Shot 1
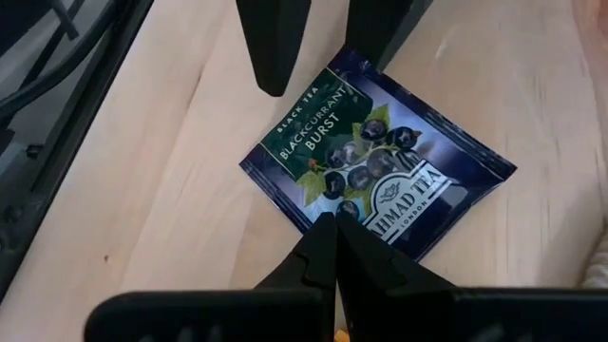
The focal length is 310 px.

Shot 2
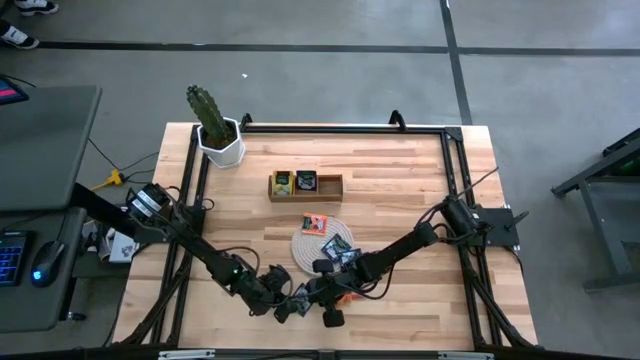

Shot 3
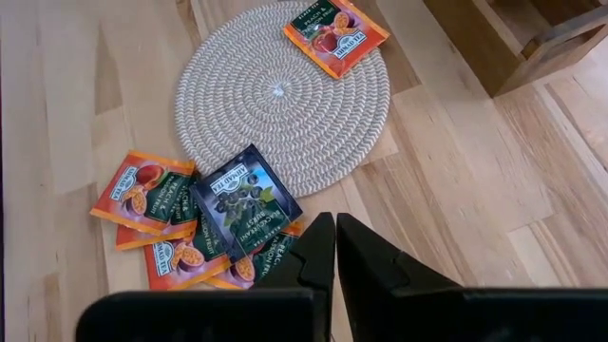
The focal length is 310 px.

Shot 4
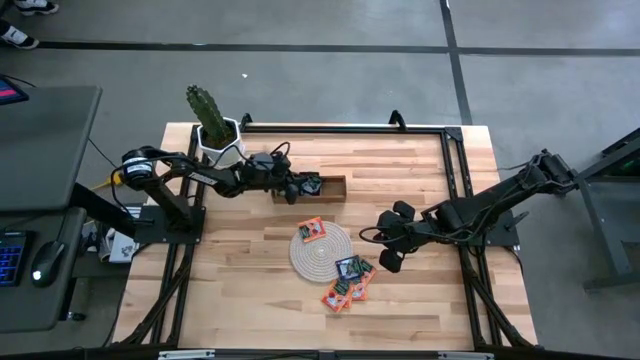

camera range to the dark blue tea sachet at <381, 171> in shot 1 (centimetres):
11.0
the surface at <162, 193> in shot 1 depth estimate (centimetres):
12.2
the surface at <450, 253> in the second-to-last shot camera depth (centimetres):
22.6
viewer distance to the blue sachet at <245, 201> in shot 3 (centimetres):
24.5
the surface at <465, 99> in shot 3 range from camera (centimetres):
26.0
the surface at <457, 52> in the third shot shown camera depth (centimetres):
27.3
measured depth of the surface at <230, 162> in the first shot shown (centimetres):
12.2
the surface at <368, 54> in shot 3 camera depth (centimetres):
27.8
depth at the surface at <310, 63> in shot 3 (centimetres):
28.2
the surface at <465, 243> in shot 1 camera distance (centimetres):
9.9
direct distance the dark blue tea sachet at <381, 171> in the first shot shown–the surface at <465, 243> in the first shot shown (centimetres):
3.6
